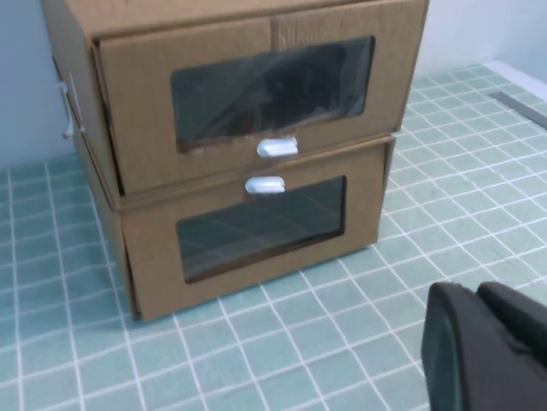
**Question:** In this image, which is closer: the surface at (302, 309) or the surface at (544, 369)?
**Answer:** the surface at (544, 369)

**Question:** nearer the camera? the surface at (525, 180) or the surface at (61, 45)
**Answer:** the surface at (61, 45)

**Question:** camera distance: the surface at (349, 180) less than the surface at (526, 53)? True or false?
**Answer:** true

